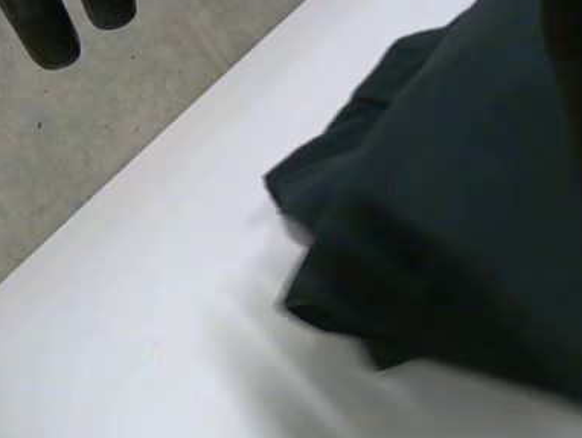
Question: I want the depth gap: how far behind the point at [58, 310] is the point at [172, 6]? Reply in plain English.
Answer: My estimate is 196 mm.

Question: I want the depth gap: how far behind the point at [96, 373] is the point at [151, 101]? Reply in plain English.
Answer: My estimate is 337 mm.

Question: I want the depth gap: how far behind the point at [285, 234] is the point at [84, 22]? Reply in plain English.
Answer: My estimate is 297 mm.

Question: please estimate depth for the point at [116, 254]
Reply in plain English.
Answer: Somewhere near 503 mm.

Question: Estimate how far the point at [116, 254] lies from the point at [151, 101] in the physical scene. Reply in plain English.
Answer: Approximately 268 mm.

